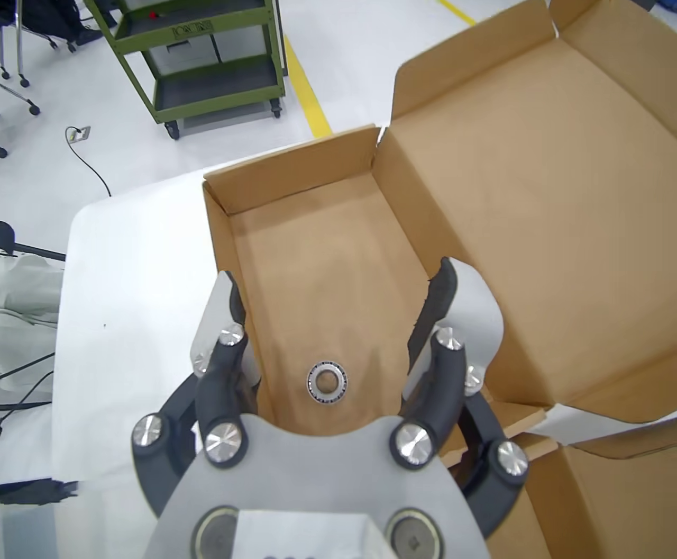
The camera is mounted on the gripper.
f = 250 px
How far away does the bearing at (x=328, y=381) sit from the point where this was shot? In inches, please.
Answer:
9.5 in
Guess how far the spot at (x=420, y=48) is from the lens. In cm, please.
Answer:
150.2 cm
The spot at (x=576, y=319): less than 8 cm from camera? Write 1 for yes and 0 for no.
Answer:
0
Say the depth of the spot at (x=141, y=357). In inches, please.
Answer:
10.5 in
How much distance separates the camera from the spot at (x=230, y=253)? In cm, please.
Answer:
27.7 cm
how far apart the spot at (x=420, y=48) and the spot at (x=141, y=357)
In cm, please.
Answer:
206.6 cm
